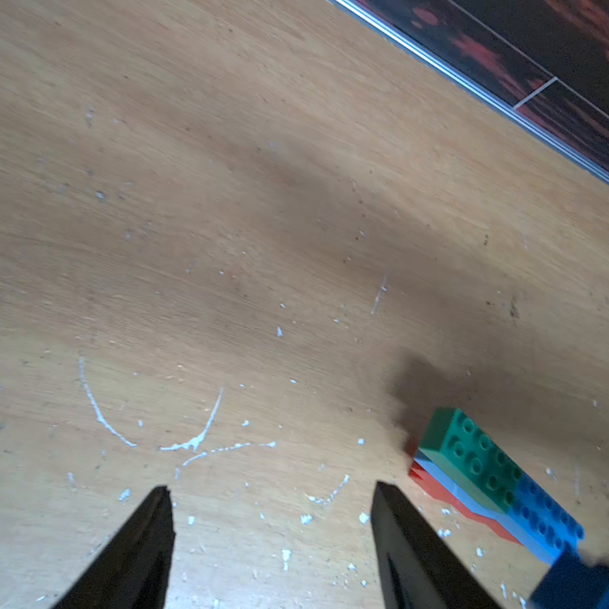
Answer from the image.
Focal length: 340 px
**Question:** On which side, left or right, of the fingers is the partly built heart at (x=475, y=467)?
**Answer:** Right.

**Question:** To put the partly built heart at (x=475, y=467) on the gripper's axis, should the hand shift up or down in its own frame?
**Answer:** Down.

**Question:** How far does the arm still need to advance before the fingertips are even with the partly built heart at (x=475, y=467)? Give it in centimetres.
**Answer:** 9.0 centimetres.

